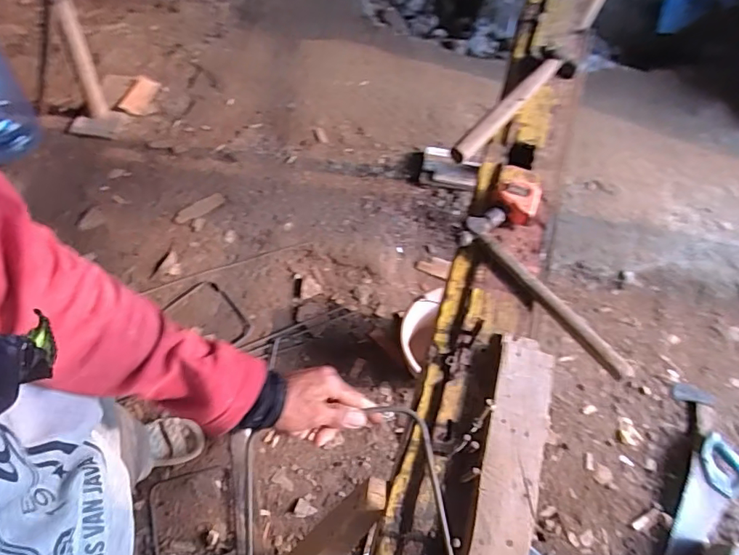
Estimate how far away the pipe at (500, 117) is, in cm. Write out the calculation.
Opposite edges: (557, 58), (455, 160)
Real span: about 22.6 cm
Span in pixels = sqrt((557 - 455)^2 + (160 - 58)^2) = 144 px
Focal length: about 500 px
Distance from the camera = focal length * real span / span in pixels = 500 * 22.6 / 144 = 78.5 cm
